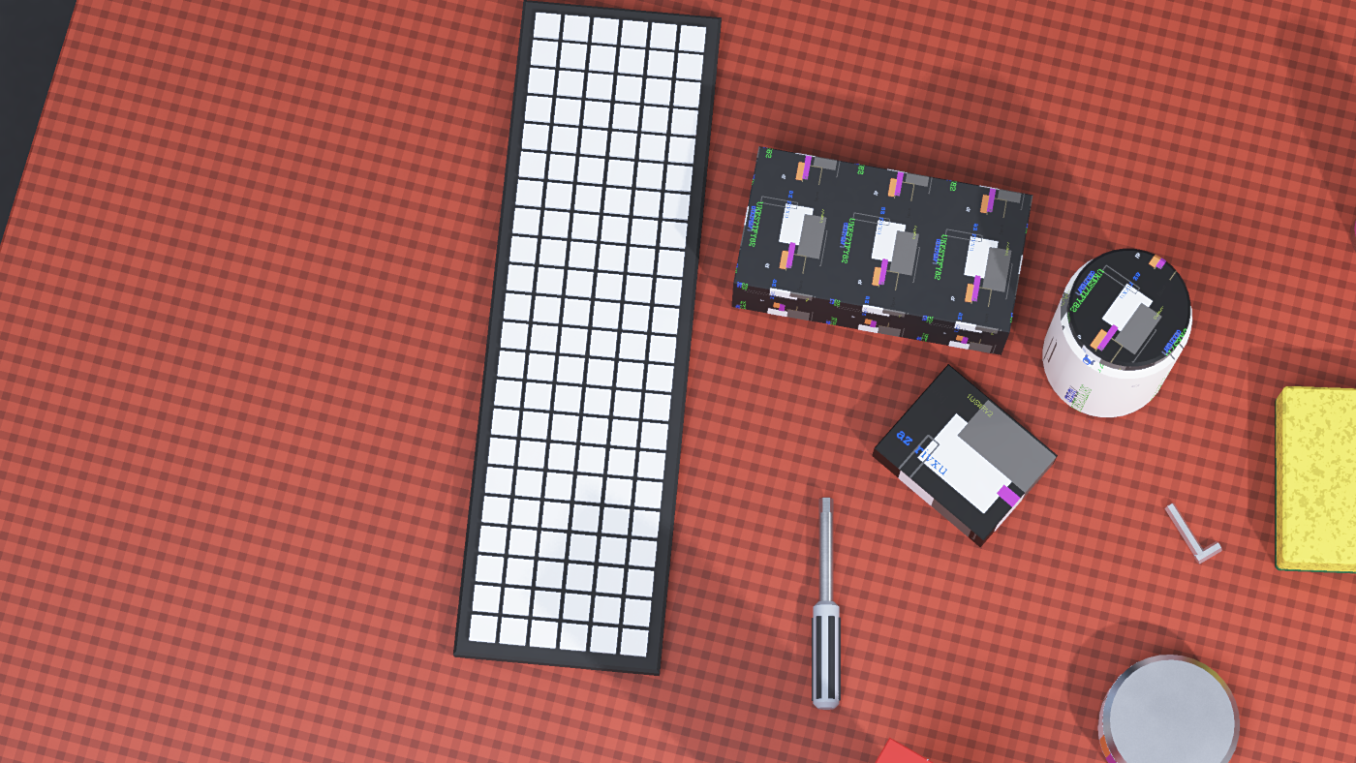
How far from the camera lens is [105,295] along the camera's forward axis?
7.758ft

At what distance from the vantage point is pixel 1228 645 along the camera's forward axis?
231.6 cm

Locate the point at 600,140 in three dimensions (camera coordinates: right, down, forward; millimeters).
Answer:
(-50, -156, 2372)

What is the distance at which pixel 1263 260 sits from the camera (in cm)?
237.3

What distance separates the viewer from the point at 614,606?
230.2 cm

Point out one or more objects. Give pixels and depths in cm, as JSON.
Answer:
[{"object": "jar", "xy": [1117, 332], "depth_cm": 222.4}, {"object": "box", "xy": [881, 251], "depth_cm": 231.0}]

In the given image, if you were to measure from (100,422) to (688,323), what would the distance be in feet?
1.249

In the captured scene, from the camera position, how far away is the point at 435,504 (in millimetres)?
2334

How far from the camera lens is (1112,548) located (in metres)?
2.330

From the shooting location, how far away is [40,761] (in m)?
2.296

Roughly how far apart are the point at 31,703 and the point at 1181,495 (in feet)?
2.422

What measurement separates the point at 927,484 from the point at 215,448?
45.4 cm

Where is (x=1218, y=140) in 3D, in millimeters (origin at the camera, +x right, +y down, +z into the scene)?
(352, -157, 2392)

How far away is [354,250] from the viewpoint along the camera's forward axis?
7.784 ft

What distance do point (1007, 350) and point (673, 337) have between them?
0.215 meters
